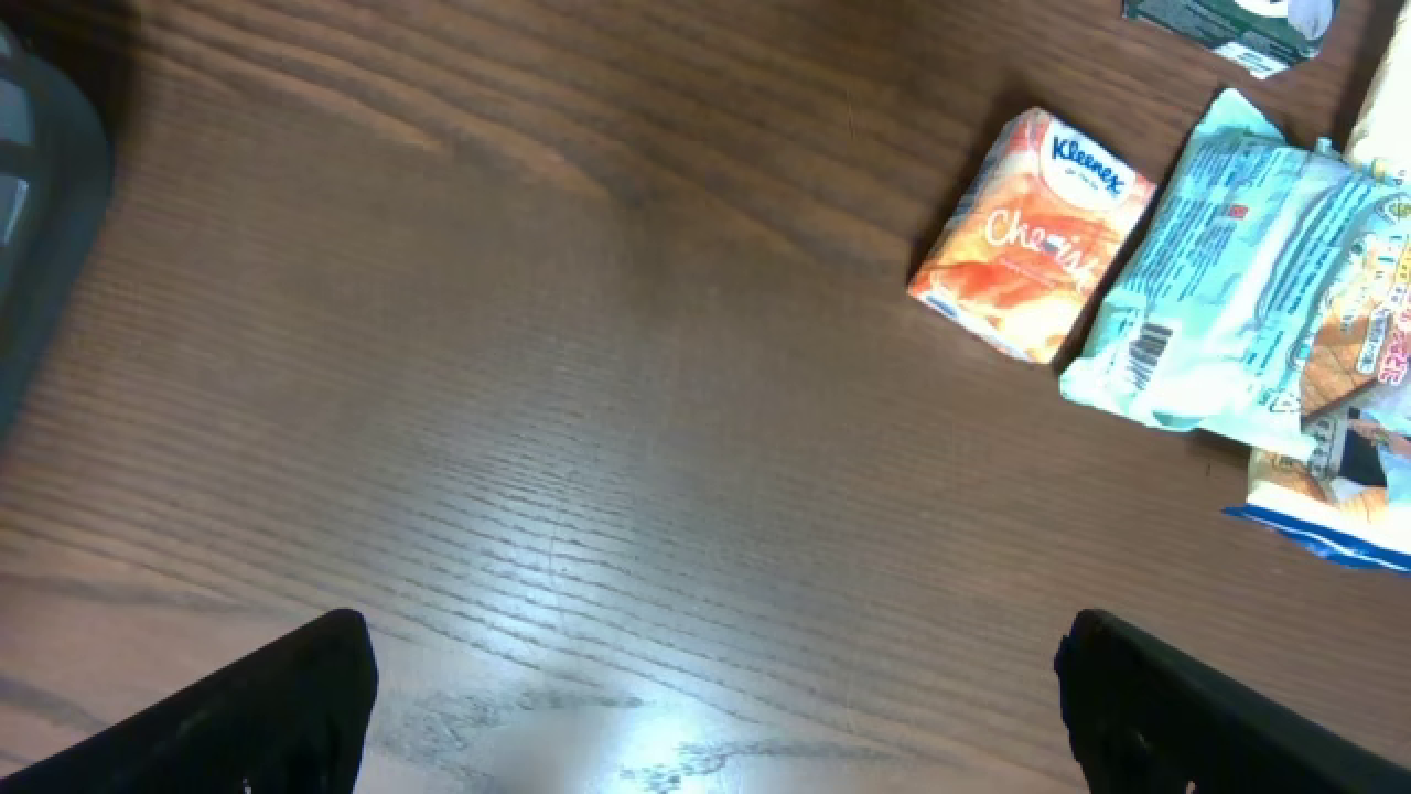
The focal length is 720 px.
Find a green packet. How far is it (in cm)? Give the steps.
Location: (1213, 309)
Edge pixels: (1177, 431), (1328, 149)
Apparent span = √((1328 - 1177)² + (431 - 149)²) = 320 px
Actual span ≈ 10.7 cm
Distance = focal length · actual span / apparent span = 720 · 10.7 / 320 = 24.1 cm
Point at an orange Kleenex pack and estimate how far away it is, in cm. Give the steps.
Location: (1054, 199)
Edge pixels: (974, 331), (1091, 141)
Apparent span = √((1091 - 974)² + (331 - 141)²) = 223 px
Actual span ≈ 7.3 cm
Distance = focal length · actual span / apparent span = 720 · 7.3 / 223 = 23.6 cm
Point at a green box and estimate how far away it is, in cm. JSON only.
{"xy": [1266, 34], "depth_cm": 24.9}
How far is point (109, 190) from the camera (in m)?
0.251
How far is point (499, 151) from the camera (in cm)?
25.8
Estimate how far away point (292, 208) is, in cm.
25.6
